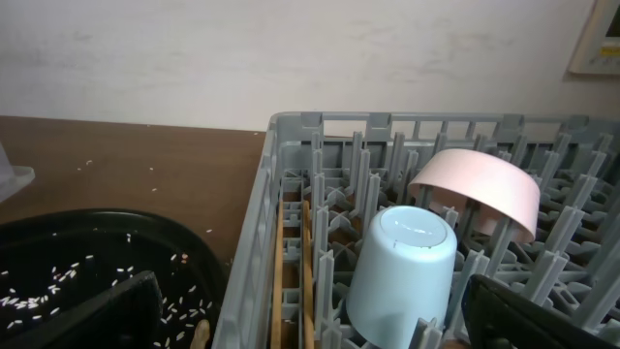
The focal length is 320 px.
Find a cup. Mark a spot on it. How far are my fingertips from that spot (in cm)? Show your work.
Where the fingertips would meet: pixel (306, 288), depth ~ 9.5 cm
Cup: pixel (402, 267), depth ~ 19.7 cm
Forward = object depth - fingertip depth = 19.7 - 9.5 = 10.2 cm
Right of the fingertips ~ 6.0 cm
Down from the fingertips ~ 2.4 cm
Distance = sqrt(forward**2 + right**2 + down**2) = sqrt(10.2**2 + 6.0**2 + 2.4**2) = 12.1 cm
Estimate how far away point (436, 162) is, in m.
0.304
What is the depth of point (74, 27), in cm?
60.2
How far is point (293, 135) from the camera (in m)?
0.453
